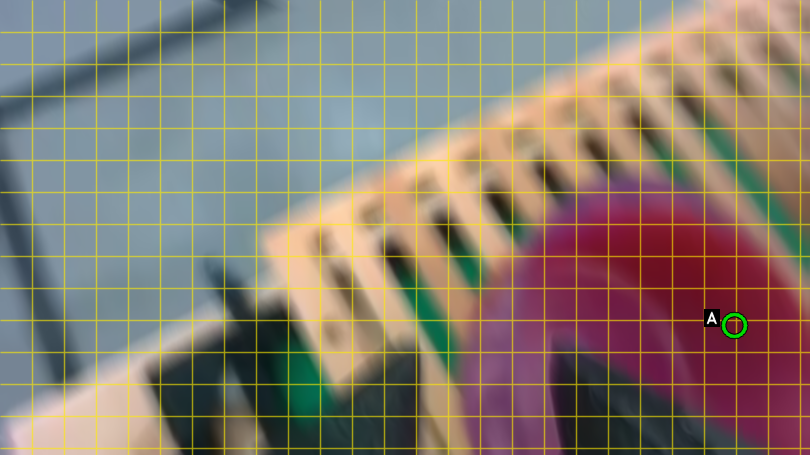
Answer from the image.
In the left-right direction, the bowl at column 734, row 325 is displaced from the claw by 9.3cm to the right.
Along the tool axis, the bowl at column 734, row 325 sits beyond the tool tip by 7.0cm.
